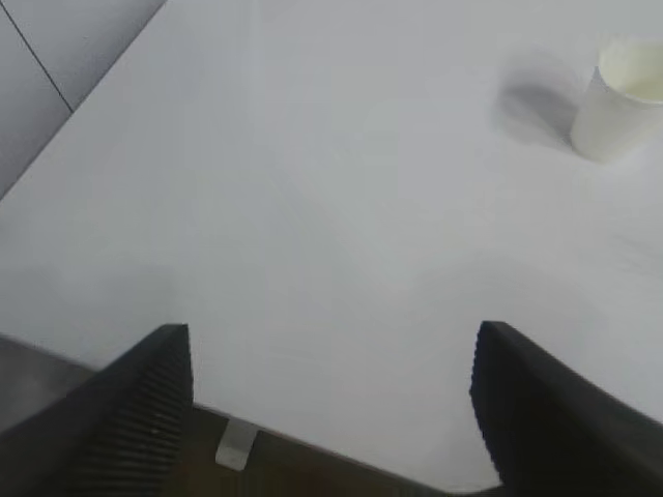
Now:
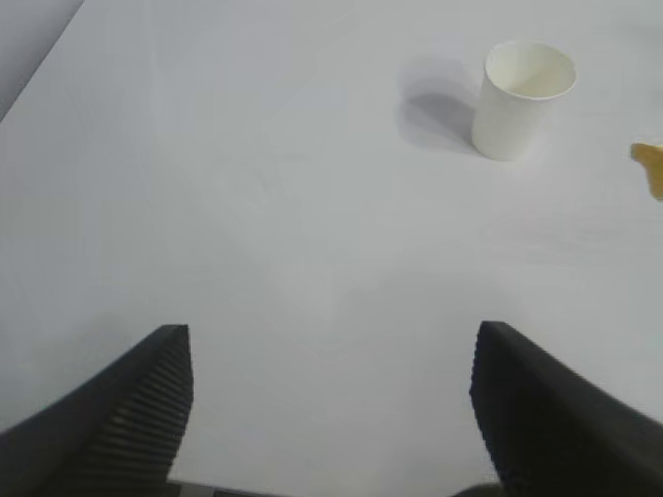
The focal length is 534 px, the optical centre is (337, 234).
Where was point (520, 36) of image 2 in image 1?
[638, 35]
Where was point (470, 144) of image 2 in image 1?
[569, 143]
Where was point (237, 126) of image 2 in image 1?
[331, 101]
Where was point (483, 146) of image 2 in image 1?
[582, 146]
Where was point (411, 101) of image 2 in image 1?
[510, 93]
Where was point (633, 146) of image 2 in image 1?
out of view
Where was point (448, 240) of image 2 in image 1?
[531, 240]
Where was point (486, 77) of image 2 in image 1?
[596, 74]
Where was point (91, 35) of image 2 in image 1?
out of view
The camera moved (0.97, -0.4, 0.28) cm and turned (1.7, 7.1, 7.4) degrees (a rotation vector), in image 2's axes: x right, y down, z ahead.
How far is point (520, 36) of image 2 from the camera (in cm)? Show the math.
Match in image 1: (638, 35)
Lens distortion: small
Without the rotation = (638, 35) rotated by (-1.7, -7.1, -7.4) degrees = (529, 33)
Disparity in x = 529 - 520 = 9 px, too small to triangulate
Depth ≈ 57.4 cm
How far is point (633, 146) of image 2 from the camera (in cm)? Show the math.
Match in image 1: out of view, so can't triangulate
Depth ≈ 49.0 cm
